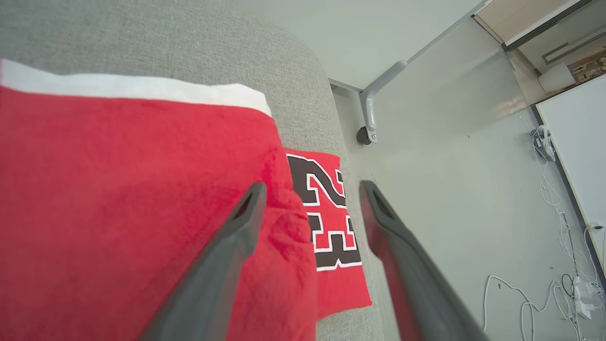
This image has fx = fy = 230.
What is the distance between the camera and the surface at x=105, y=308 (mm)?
94 millimeters.
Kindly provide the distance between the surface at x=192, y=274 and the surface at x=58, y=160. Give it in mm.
92 millimeters.
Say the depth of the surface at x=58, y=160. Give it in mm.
100 millimeters.
